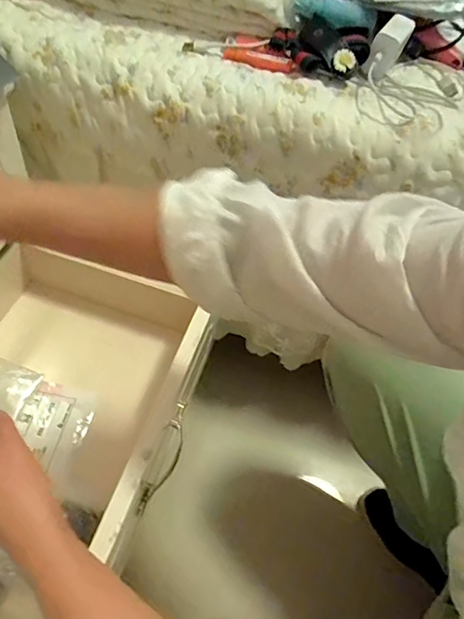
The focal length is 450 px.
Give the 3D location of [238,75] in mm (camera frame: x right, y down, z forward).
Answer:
(5, -267, 522)

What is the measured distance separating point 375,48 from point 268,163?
0.180 metres

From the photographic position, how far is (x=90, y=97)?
521 millimetres

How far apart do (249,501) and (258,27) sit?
2.163ft

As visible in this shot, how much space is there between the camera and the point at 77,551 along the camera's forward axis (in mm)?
293

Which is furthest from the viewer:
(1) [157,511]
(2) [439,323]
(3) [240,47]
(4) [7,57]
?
(1) [157,511]

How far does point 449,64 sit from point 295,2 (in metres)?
0.213

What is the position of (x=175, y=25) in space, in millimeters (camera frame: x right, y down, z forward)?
(-76, -367, 583)

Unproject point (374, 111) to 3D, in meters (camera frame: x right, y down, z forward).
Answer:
(0.157, -0.222, 0.525)

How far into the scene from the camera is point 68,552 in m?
0.288

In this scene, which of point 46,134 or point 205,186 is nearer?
point 205,186

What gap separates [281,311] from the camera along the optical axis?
333 mm

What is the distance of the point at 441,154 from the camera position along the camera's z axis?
0.510 meters

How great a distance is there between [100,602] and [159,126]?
47.6cm

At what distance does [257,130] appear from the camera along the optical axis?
1.702 feet

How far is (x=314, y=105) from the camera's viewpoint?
1.690ft

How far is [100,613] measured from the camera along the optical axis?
27.3 centimetres

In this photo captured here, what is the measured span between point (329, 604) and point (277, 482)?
0.172 m

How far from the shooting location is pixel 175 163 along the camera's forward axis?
1.820 ft

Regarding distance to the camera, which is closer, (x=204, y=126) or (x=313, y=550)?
(x=204, y=126)

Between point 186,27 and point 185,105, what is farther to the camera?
point 186,27

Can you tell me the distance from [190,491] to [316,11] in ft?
2.210

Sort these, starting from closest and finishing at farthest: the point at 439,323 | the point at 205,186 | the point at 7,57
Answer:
the point at 439,323
the point at 205,186
the point at 7,57
